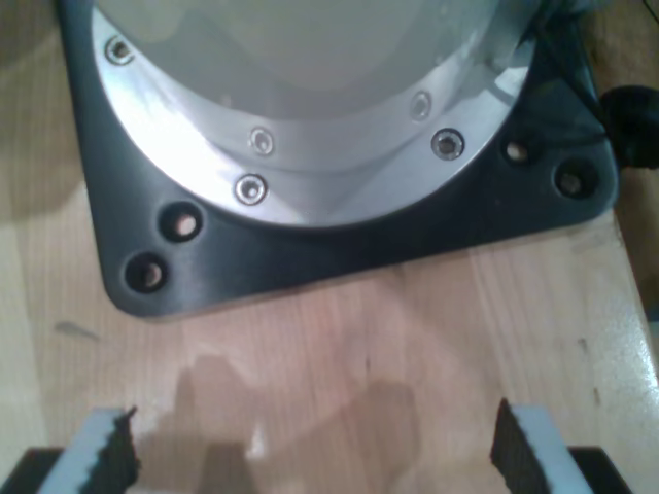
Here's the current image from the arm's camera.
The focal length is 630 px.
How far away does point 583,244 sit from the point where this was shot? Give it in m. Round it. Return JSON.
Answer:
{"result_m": 0.18}
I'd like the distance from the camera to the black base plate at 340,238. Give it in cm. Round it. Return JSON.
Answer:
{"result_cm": 18}
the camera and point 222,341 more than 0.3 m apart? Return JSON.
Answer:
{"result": false}
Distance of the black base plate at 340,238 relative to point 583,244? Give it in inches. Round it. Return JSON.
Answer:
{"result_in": 3}
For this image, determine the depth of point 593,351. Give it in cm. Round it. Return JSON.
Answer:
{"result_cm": 17}
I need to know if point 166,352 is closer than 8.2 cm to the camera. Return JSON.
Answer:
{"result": false}
